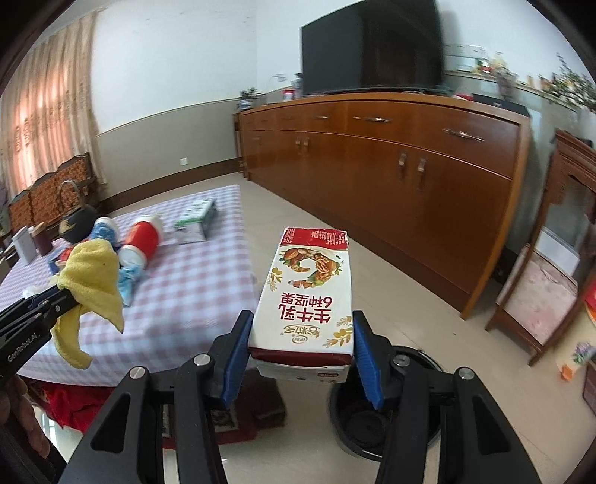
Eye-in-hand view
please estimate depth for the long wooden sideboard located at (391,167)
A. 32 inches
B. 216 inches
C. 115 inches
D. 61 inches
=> A. 32 inches
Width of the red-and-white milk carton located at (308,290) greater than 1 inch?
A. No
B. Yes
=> B. Yes
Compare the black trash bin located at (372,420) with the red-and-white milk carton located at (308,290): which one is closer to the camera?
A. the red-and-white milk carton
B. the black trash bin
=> A. the red-and-white milk carton
